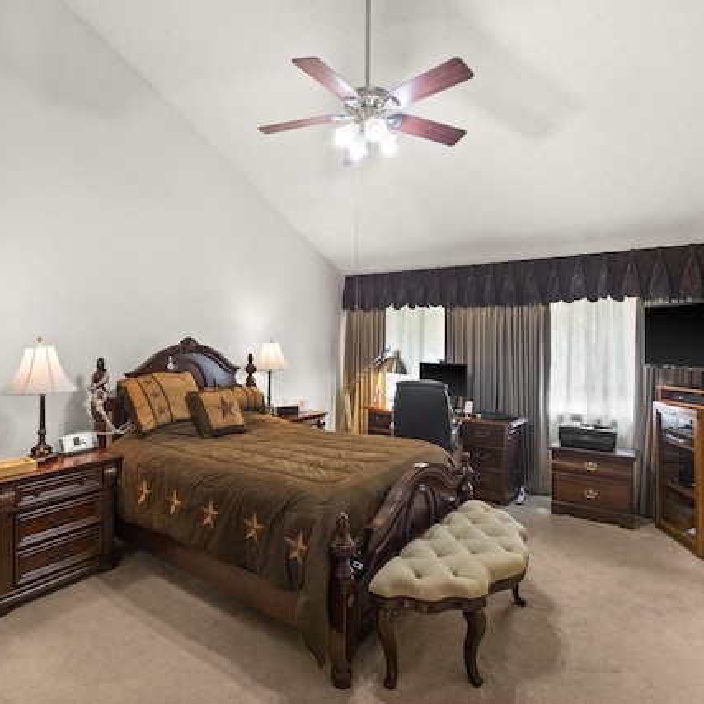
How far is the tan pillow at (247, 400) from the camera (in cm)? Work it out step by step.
Edge pixels: (230, 389), (264, 411)
Physical size ~ 34.3 cm
Size in the image = sqrt((264 - 230)**2 + (411 - 389)**2) = 40 px
Focal length ~ 480 px
Depth = focal length * physical size / size in the image = 480 * 34.3 / 40 = 411.6 cm
